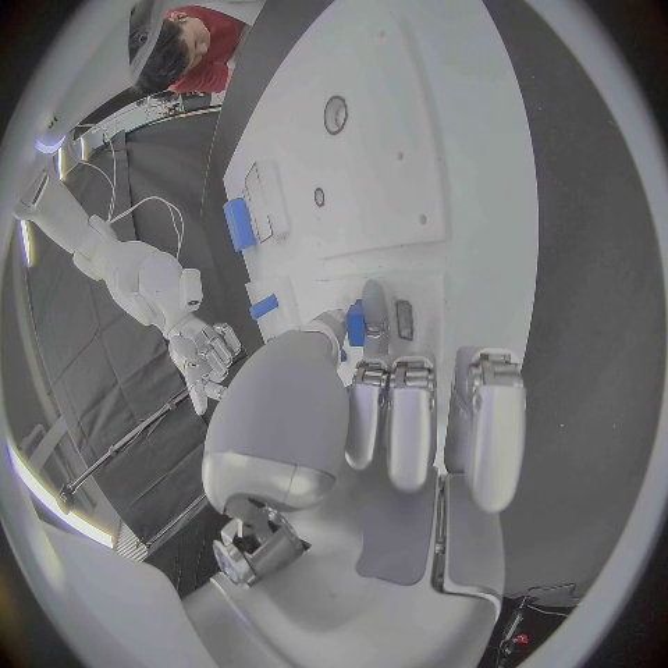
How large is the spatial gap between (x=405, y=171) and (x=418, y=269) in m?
0.05

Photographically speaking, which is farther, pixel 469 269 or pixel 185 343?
pixel 185 343

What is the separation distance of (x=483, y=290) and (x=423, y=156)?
65mm

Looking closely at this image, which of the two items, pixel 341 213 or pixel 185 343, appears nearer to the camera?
pixel 341 213

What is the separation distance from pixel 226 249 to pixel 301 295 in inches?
13.03

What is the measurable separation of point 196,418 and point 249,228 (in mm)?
1142

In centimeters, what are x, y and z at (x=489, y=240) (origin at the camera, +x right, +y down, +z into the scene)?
(7.8, -3.9, 7.3)

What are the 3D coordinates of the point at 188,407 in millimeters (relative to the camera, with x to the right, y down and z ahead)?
(-890, 352, 917)

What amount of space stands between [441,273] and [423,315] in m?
0.02

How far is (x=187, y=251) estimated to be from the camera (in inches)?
30.37

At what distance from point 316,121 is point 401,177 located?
7.9 cm

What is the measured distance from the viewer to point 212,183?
1.140 feet

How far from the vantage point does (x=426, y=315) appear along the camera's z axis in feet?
0.36

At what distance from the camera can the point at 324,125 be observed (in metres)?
0.10

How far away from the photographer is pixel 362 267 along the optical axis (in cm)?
14.2

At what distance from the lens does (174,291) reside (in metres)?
0.23

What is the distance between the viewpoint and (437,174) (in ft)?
0.25

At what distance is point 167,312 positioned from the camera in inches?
9.04

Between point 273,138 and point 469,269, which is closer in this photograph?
point 469,269

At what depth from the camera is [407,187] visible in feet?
0.28

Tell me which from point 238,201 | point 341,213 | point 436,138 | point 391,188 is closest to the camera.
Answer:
point 436,138

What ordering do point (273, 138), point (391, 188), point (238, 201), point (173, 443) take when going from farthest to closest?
point (173, 443) → point (238, 201) → point (273, 138) → point (391, 188)

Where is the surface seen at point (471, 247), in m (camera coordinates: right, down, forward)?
(0.072, -0.037, 0.081)
